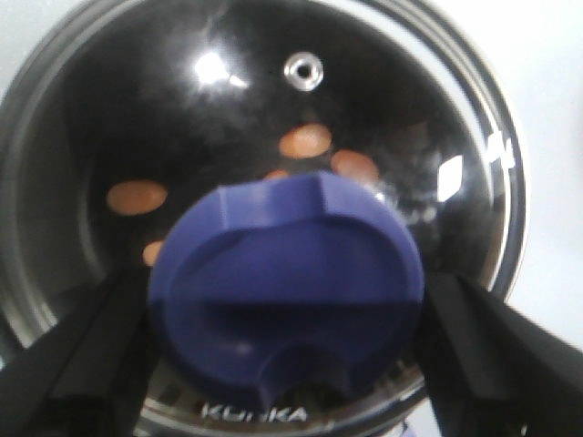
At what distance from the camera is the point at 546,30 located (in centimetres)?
25.6

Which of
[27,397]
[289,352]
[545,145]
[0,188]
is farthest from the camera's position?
[545,145]

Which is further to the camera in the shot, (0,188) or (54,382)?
(0,188)

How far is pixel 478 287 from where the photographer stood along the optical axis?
0.308 feet

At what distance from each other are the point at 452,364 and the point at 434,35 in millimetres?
84

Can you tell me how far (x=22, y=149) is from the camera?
0.122 m

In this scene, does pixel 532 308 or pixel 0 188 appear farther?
pixel 532 308

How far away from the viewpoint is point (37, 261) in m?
0.127

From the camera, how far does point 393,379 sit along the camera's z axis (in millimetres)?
153

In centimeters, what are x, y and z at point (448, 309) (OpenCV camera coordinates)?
(3.2, 2.2, 9.1)

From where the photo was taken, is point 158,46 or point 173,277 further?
point 158,46

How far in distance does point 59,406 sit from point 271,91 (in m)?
0.107

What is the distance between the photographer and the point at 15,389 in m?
0.070

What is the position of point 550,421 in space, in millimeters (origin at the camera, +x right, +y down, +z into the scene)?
(42, 36, 73)

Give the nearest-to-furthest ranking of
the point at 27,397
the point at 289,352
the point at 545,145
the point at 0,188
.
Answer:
the point at 27,397, the point at 289,352, the point at 0,188, the point at 545,145

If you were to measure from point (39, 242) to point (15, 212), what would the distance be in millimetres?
12

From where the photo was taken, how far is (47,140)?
12.9 cm

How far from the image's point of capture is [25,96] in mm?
120

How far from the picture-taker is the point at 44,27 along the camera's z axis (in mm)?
207

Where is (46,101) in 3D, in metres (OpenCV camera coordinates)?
(-0.070, -0.027, 0.128)

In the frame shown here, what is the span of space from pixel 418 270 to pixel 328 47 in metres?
0.073

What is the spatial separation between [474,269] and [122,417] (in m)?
0.114

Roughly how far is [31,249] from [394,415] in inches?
5.03
